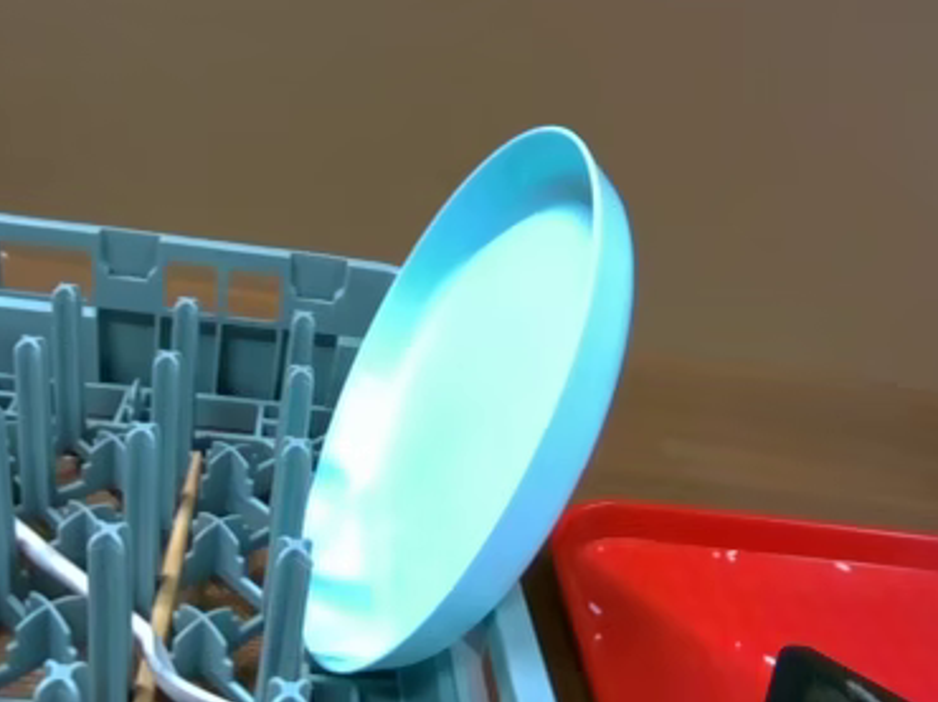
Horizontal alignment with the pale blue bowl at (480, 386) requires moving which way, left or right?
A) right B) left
A
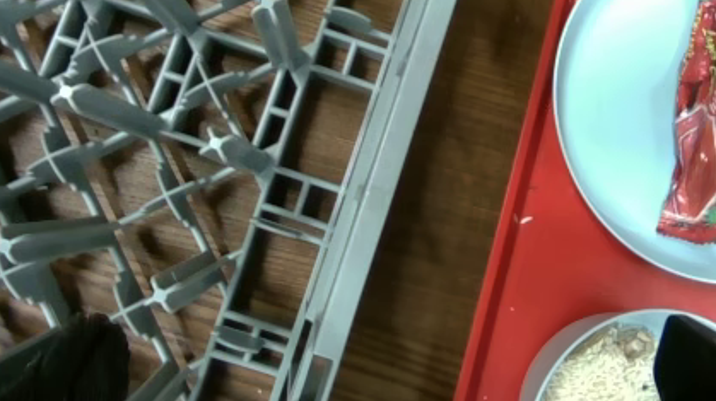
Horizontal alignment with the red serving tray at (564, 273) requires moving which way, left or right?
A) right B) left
A
